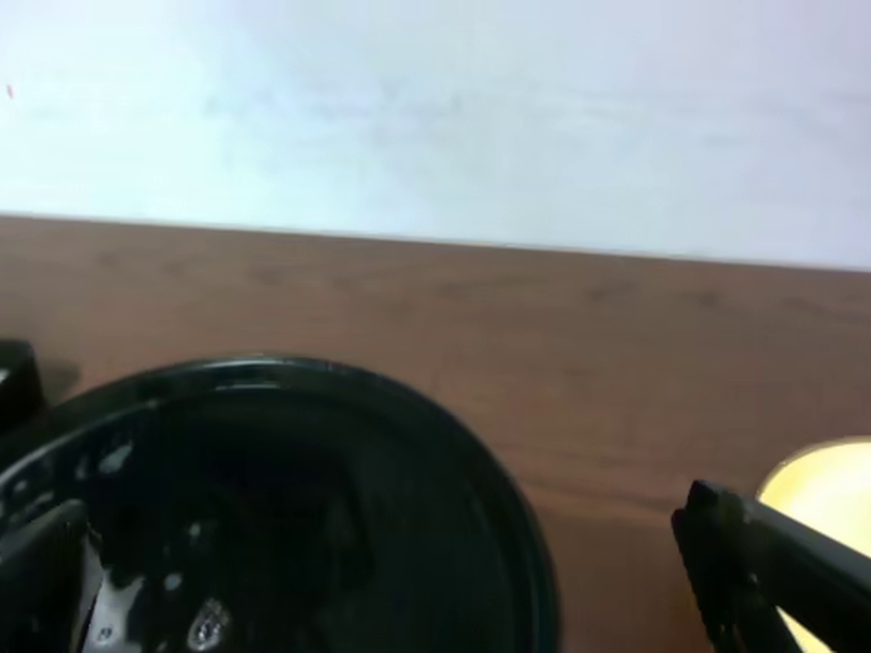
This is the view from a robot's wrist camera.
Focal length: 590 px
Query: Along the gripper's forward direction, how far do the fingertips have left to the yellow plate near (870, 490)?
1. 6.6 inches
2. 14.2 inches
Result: 1
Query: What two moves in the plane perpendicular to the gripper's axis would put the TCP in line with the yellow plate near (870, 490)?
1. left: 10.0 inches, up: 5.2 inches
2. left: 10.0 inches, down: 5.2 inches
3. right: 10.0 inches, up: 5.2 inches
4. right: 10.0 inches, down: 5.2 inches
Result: 4
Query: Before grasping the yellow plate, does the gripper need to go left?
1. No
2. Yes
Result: 1
